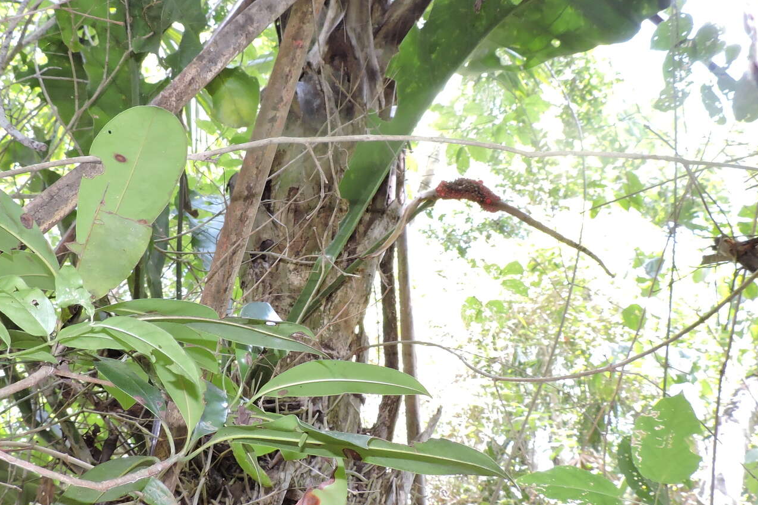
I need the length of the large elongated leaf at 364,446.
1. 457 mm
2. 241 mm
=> 2
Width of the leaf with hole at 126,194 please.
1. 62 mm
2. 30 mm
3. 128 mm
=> 1
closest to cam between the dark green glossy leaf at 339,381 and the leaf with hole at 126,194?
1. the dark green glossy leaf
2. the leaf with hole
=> 2
